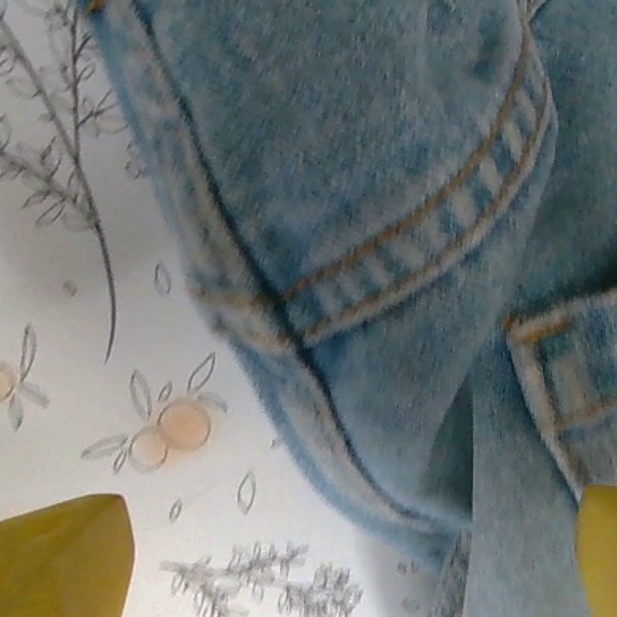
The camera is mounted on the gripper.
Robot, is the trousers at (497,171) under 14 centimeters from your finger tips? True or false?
true
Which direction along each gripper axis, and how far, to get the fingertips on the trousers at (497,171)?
3.0 centimeters to the right; 4.0 centimeters up; 5.3 centimeters forward
